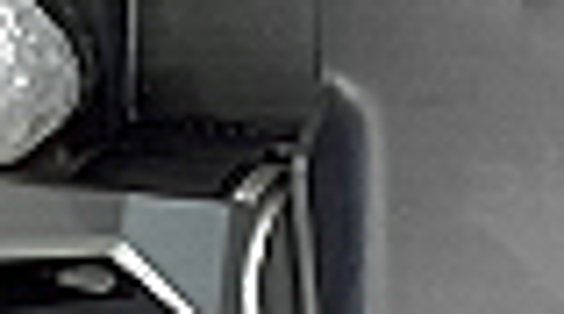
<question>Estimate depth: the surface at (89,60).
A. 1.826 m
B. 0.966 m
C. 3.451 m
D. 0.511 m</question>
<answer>D.</answer>
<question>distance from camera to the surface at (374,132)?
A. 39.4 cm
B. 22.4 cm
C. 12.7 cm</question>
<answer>A.</answer>
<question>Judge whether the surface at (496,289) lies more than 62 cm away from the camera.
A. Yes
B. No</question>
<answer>B.</answer>
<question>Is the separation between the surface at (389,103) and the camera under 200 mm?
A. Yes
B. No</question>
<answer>B.</answer>
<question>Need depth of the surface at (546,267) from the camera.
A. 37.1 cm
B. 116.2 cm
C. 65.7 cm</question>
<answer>A.</answer>
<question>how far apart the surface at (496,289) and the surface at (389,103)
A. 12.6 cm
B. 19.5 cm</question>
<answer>A.</answer>
